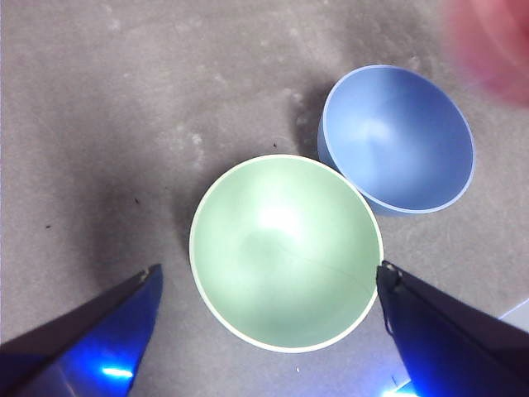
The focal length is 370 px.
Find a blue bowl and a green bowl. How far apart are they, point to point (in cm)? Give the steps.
Blue bowl: at (399, 138), depth ≈ 40.5 cm
Green bowl: at (286, 253), depth ≈ 35.4 cm
Difference across the image ≈ 17.0 cm
Depth difference = 40.5 − 35.4 = 5.1 cm
Total distance = √(difference across the image² + depth difference²) = √(17.0² + 5.1²) = 17.7 cm
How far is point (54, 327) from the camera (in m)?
0.072
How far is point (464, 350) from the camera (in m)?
0.061
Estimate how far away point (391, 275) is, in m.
0.100
